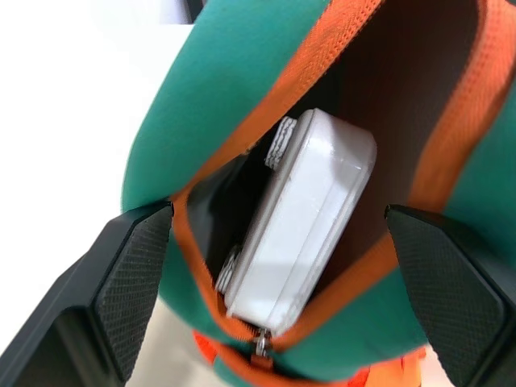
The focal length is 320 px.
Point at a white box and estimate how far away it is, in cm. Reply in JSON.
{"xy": [310, 218], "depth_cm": 9.9}
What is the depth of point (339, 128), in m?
0.10
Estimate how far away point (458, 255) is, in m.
0.07
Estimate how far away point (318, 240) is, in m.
0.10
